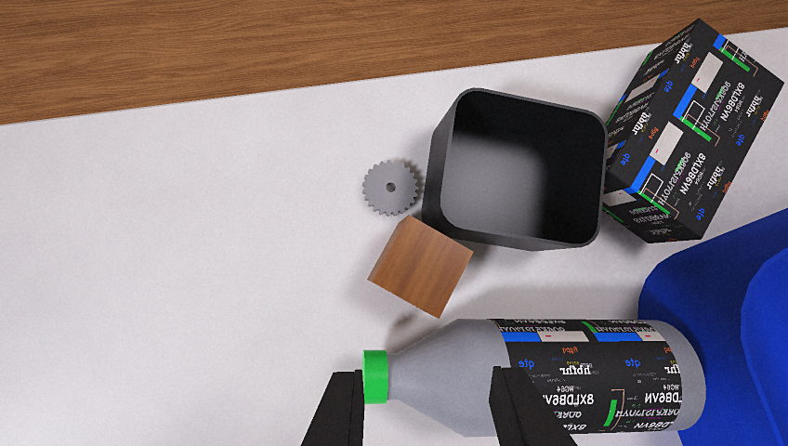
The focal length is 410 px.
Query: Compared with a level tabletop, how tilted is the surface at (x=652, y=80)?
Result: 90°
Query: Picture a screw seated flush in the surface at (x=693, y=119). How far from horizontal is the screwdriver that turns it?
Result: 90°
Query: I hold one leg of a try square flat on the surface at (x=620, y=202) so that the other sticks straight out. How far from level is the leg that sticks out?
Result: 0°
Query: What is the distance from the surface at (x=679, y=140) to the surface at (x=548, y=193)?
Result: 0.086 metres
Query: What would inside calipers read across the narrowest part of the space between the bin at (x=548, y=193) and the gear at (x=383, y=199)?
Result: 0.005 metres
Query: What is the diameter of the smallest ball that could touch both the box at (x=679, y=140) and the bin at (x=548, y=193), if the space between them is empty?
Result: 0.007 metres
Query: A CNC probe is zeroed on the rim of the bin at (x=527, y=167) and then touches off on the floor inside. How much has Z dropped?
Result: 0.054 metres
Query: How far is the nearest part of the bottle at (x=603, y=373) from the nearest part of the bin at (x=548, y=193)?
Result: 0.044 metres
